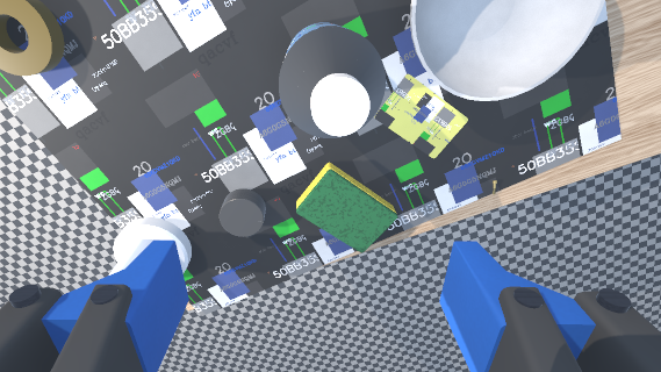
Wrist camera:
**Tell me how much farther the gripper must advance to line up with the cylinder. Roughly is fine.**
267 mm

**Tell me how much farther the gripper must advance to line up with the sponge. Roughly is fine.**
270 mm

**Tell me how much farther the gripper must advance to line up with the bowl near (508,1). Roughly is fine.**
301 mm

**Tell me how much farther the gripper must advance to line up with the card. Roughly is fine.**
300 mm

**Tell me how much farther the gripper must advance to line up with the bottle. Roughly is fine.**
111 mm

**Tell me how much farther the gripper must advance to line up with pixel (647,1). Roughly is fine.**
309 mm

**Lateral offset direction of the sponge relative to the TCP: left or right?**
right

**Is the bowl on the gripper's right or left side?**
right

